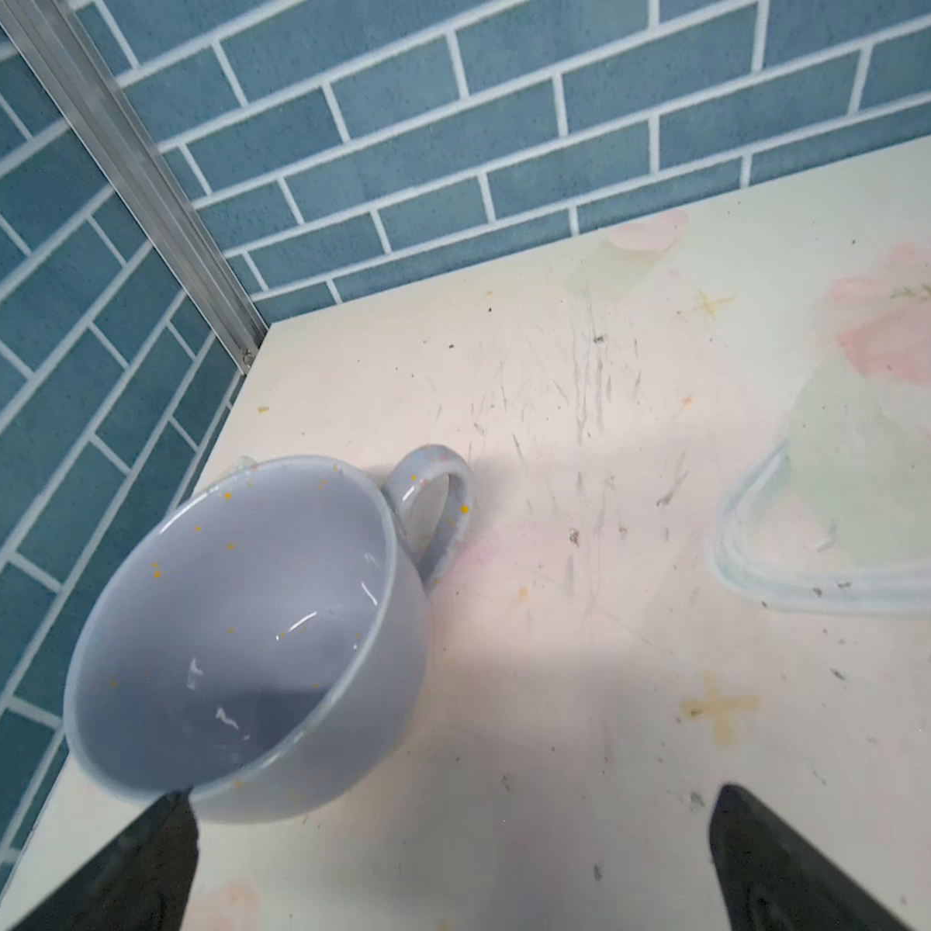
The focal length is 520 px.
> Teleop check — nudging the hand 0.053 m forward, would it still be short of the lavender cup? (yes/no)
Yes.
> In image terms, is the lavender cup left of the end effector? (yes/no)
Yes.
